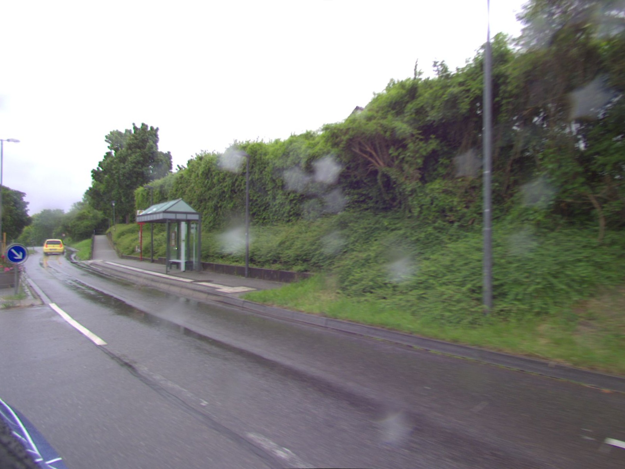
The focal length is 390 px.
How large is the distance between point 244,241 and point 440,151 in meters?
8.67

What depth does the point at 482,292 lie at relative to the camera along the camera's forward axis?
636cm

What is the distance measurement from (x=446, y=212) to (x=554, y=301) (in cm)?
408

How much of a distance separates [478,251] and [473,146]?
417 centimetres

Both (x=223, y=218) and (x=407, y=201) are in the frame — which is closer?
(x=407, y=201)

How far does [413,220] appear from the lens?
1008 cm

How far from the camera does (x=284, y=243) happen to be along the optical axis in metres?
13.6

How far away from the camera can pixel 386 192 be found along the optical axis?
12.0 metres

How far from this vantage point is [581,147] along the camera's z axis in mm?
8137

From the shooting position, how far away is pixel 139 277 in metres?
16.3

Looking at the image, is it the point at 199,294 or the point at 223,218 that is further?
the point at 223,218

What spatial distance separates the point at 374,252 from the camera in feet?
31.2

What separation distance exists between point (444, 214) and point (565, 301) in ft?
13.5

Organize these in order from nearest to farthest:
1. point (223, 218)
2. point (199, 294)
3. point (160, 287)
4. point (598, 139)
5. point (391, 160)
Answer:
point (598, 139)
point (391, 160)
point (199, 294)
point (160, 287)
point (223, 218)

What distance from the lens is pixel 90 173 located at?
59.1m

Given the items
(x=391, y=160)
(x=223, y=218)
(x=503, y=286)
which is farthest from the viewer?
(x=223, y=218)

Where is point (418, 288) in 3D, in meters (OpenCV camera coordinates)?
(2.10, 1.04, 7.62)

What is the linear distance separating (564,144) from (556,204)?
122 cm

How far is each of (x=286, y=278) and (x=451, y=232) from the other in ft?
18.5

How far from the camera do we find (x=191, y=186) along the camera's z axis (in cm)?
2336

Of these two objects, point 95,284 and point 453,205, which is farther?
point 95,284

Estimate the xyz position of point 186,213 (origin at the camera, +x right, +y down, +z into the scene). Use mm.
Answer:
(-5478, -879, 17286)

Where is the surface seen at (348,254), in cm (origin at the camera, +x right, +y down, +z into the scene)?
(102, 54, 1096)
